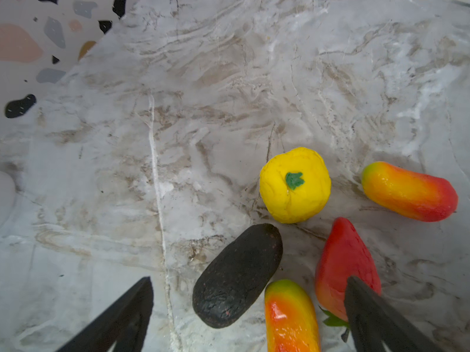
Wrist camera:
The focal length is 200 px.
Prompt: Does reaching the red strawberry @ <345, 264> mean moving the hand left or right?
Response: Right, as far as I can tell.

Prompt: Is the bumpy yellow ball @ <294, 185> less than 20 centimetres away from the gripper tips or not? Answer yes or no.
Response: Yes.

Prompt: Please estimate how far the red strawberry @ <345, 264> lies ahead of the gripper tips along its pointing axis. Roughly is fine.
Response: 2 inches or so.

